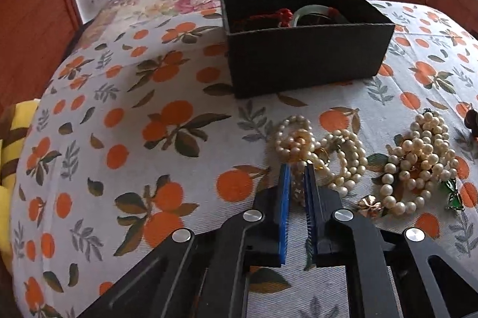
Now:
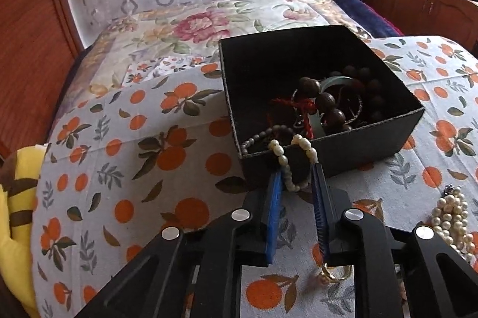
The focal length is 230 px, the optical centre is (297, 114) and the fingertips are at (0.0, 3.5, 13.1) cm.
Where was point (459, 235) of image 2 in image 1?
[440, 151]
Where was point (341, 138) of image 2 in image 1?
[314, 33]
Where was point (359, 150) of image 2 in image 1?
[334, 56]
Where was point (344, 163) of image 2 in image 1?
[321, 68]
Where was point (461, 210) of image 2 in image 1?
[441, 130]
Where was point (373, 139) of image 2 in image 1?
[346, 45]
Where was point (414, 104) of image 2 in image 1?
[385, 23]
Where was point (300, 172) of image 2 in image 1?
[280, 76]
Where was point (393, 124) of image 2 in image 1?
[364, 32]
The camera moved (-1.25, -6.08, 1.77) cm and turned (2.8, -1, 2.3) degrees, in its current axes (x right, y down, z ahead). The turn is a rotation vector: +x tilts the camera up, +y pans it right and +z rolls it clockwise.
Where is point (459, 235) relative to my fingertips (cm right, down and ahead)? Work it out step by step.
In image 1: (440, 151)
Lens distortion: too large to triangulate
Depth ≈ 12.1 cm
Right of the camera ≈ 12.0 cm
Down from the camera ≈ 9.0 cm
Offset = (right, down, depth) - fingertips = (12.0, 9.0, 12.1) - (0.0, 3.5, 13.1) = (12.0, 5.5, -1.0) cm
Between the fingers? no
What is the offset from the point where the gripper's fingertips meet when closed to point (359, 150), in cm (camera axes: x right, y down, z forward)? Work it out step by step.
In image 1: (334, 56)
Lens distortion: small
With the camera's turn undone = (334, 56) rotated by (-2.8, 1, -2.3) degrees = (336, 66)
Shift in y = 66 - 150 = -84 px
Pixels from centre = 66 - 114 = -48 px
Depth = (focal length * move down - pixels from centre * move ahead) / shift = (230 * (-6.08) - (-48) * 1.77) / (-84) = (-1398.4 - (-84.96)) / (-84) = -1313.44 / (-84) = 15.6 cm
Right of the camera ≈ 4.4 cm
Down from the camera ≈ 2.6 cm
Offset = (right, down, depth) - fingertips = (4.4, 2.6, 15.6) - (0.0, 3.5, 13.1) = (4.4, -0.9, 2.5) cm
Between the fingers? no
